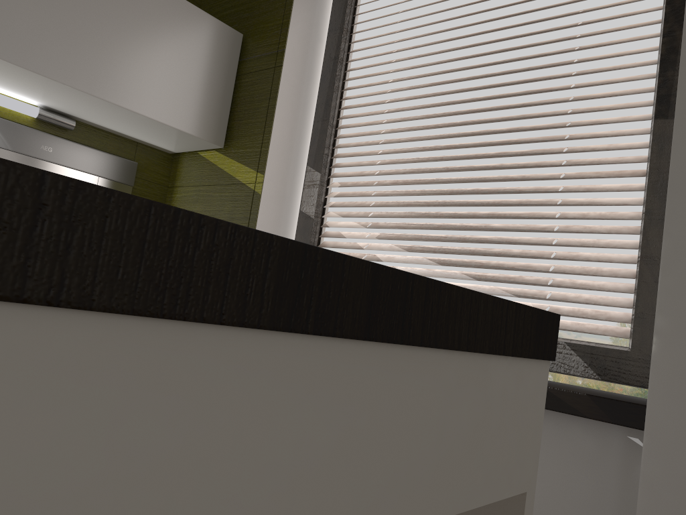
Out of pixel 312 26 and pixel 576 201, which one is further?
pixel 312 26

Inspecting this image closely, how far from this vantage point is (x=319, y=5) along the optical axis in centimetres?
217

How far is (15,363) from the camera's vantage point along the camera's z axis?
0.24 metres

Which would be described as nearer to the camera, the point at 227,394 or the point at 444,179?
the point at 227,394

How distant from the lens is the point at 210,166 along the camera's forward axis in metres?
2.20

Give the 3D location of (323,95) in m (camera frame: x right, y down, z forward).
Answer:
(-0.07, -0.58, 2.11)

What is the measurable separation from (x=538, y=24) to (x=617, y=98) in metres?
2.14

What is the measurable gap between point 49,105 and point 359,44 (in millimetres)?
9566

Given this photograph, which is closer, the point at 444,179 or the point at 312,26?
the point at 444,179

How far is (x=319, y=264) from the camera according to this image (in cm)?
36

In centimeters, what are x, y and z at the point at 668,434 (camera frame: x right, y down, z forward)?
(57, 31, 103)

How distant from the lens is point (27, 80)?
67.6 inches

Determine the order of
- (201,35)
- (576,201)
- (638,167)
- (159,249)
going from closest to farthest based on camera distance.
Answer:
(159,249)
(576,201)
(201,35)
(638,167)

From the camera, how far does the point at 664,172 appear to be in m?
1.36

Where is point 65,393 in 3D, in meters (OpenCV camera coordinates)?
(-0.12, 0.06, 0.25)

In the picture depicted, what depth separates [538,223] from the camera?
1122 cm

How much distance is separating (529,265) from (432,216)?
0.34 meters

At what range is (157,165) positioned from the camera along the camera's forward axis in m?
2.32

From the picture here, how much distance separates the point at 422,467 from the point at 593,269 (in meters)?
1.14

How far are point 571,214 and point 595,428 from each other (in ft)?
1.81

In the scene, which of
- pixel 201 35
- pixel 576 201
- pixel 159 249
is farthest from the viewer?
pixel 201 35

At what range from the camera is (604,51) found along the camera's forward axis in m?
11.7

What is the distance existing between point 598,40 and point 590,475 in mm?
12408
